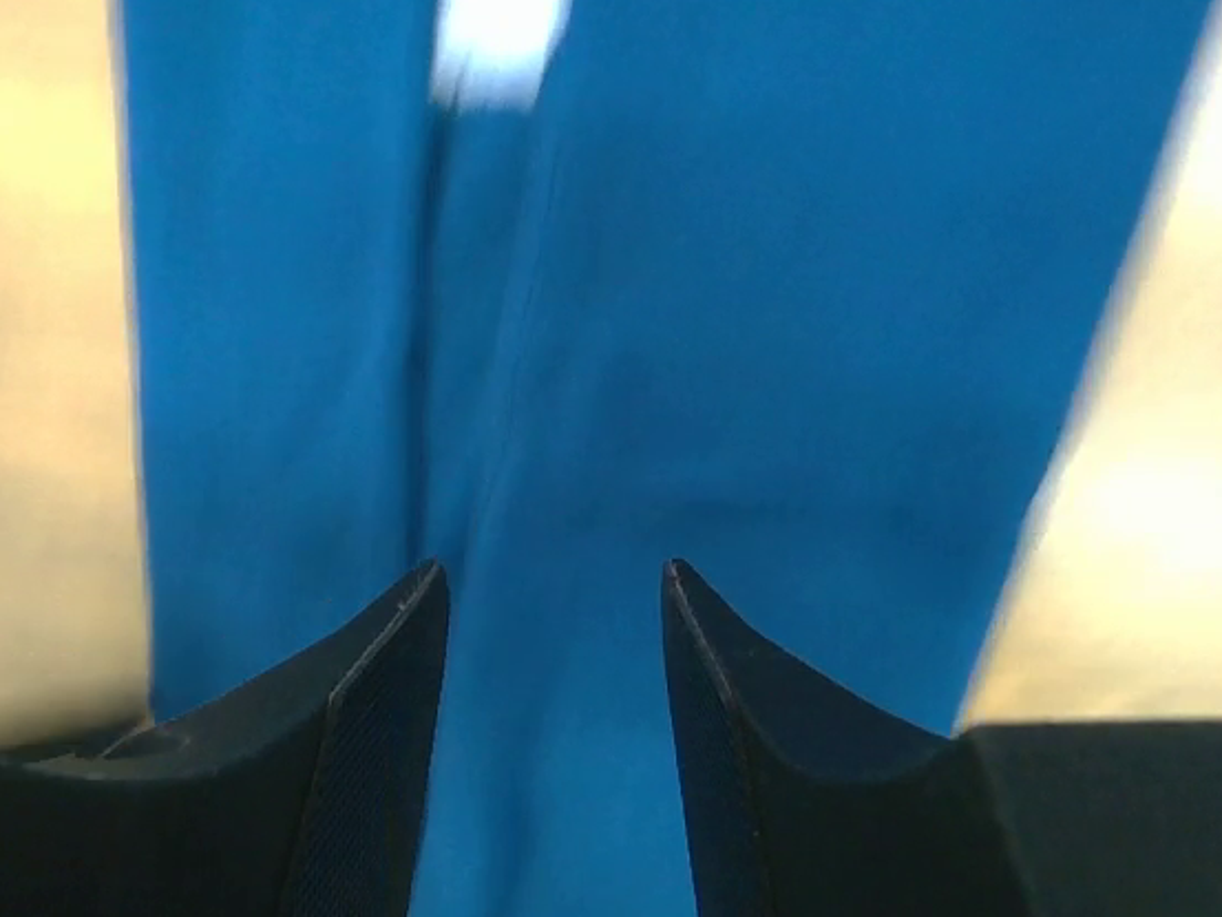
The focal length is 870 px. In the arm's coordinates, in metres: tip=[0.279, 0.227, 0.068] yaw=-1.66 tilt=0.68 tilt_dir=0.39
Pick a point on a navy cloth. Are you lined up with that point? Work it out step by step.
Navy cloth: at (743, 308)
Spot straight below the gripper: (635, 494)
Gap right in the image ≈ 0.022 m
Gap up in the image ≈ 0.042 m
Image right, in the arm's axes = (cos(yaw), sin(yaw)) = (cos(-1.66), sin(-1.66)) = (-0.089, -0.996)
Image up, in the arm's axes = (-sin(yaw), cos(yaw)) = (0.996, -0.089)
Move = gap right * image right + gap up * image up = 0.022 * (-0.089, -0.996) + 0.042 * (0.996, -0.089) = (0.040, -0.026) m
Target = tip + move = (0.279, 0.227) + (0.040, -0.026) = (0.319, 0.201) m
Length of the move = sqrt(0.040^2 + (-0.026)^2) = 0.048 m
Lined up (within 0.02 m)? 0.048 >= 0.02, so no
